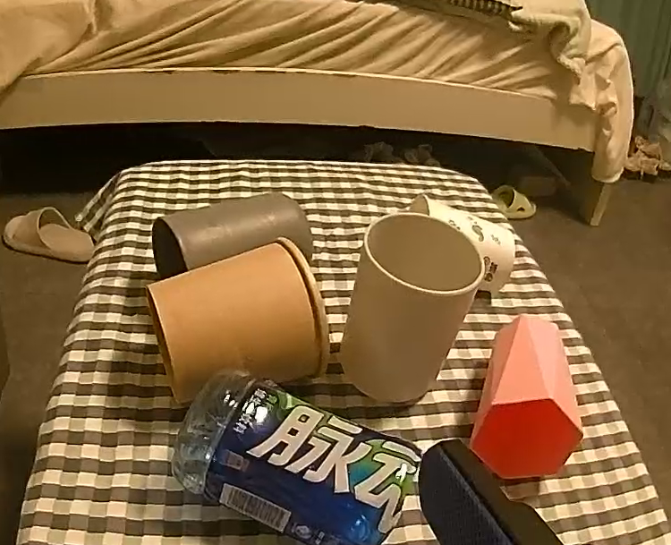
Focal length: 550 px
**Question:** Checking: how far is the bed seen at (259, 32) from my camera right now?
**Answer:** Around 1186 mm.

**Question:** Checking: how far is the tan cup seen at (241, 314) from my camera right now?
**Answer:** Around 291 mm.

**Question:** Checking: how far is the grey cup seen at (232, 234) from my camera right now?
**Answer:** Around 360 mm.

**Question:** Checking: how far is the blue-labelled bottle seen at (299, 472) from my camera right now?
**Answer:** Around 231 mm.

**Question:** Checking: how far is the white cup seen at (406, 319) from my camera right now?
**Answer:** Around 296 mm.

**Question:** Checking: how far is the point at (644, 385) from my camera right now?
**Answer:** Around 1137 mm.

